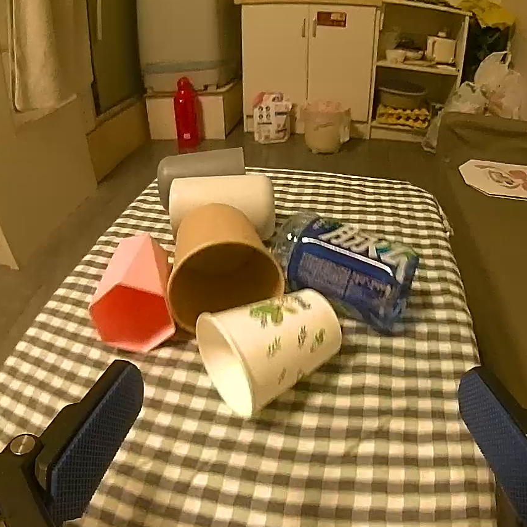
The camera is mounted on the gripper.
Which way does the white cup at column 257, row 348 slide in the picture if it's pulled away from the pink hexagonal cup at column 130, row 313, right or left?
Right

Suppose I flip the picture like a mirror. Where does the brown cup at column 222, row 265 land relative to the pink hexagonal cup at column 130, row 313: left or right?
Left

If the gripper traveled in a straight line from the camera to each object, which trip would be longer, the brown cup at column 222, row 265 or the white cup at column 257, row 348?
The brown cup

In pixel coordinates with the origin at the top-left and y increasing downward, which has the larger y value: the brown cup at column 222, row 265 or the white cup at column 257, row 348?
The white cup

